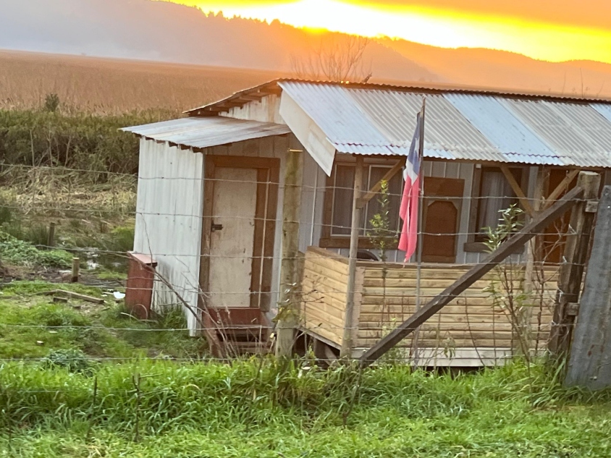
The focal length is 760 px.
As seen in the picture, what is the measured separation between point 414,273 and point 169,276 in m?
4.40

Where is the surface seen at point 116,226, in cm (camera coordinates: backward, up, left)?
(-1622, 5, 405)

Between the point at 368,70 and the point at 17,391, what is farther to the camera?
the point at 368,70

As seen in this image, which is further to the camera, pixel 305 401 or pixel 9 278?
pixel 9 278

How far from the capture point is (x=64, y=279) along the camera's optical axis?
12398mm

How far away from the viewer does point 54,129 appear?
21976 millimetres

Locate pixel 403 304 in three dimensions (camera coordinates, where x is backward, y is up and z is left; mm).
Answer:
(-8012, -807, -1042)

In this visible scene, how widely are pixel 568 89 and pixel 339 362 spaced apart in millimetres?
52046

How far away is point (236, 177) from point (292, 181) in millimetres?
5185

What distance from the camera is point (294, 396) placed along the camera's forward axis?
483 centimetres

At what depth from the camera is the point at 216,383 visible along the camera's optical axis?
4827 mm

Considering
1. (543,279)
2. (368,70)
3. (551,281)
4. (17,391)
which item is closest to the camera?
(17,391)

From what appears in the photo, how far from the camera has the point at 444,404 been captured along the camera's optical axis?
511 centimetres

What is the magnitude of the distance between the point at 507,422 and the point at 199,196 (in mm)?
5850

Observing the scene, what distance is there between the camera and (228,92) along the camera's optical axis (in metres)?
61.5

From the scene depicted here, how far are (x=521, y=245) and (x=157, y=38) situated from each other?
254ft

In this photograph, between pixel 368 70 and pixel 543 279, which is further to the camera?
pixel 368 70

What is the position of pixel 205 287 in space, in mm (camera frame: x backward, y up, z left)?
(-9805, -760, 1289)

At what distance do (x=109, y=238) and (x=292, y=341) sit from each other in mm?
10593

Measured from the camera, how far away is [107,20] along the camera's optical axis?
7373 centimetres

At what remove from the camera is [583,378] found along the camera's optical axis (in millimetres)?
5461

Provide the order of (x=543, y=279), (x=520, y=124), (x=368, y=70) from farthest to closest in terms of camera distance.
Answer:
(x=368, y=70) → (x=520, y=124) → (x=543, y=279)

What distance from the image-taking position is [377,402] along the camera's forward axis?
503 cm
